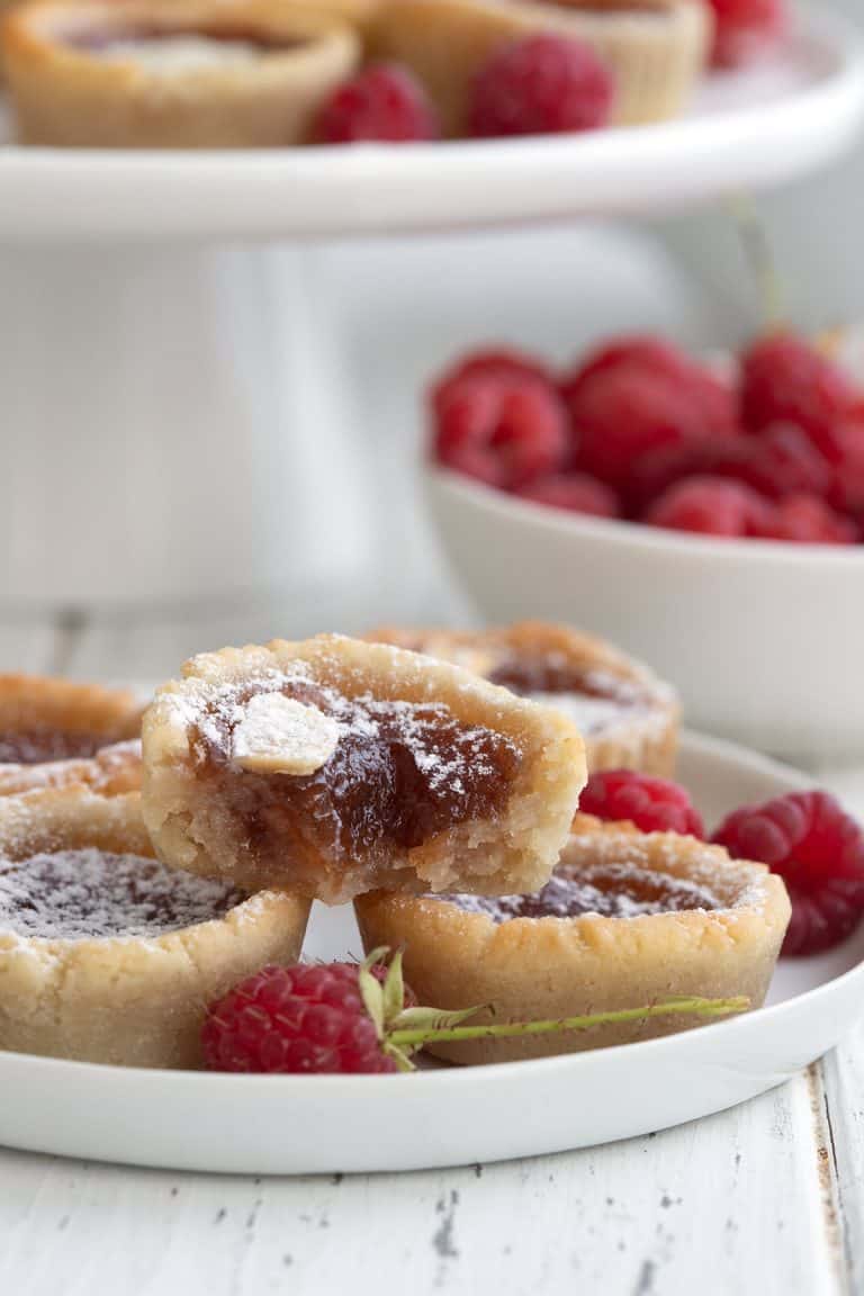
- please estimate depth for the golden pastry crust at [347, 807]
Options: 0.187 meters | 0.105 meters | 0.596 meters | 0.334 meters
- 0.334 meters
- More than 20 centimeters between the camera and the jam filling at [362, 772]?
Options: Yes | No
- Yes
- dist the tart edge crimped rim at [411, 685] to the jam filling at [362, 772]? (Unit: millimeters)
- 17 millimeters
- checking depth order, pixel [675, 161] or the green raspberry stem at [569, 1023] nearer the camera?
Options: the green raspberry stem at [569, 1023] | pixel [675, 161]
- the green raspberry stem at [569, 1023]
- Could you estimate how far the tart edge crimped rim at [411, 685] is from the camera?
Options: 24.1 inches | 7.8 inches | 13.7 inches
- 13.7 inches
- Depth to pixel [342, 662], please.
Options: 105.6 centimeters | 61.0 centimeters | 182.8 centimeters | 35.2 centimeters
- 35.2 centimeters
